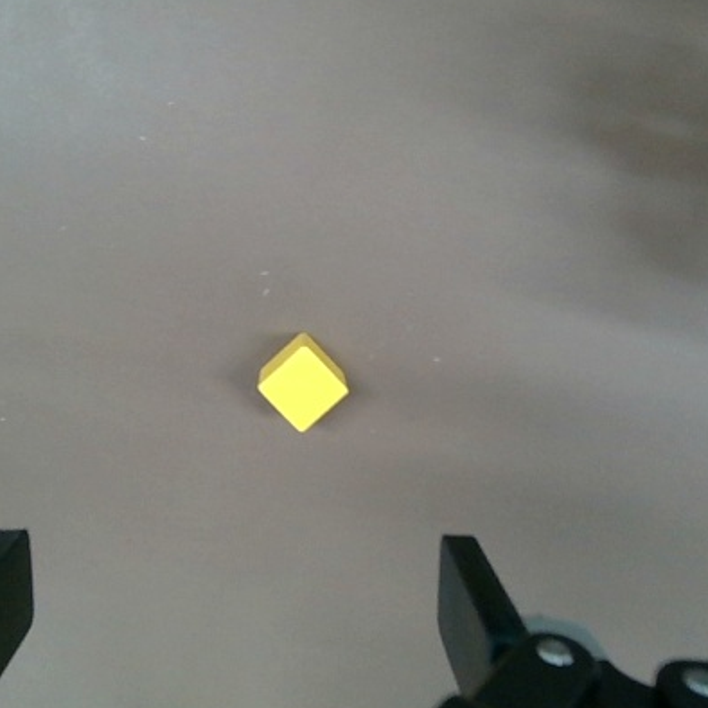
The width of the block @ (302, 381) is 5.4 centimeters.
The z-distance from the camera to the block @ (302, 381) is 51.6 centimeters.
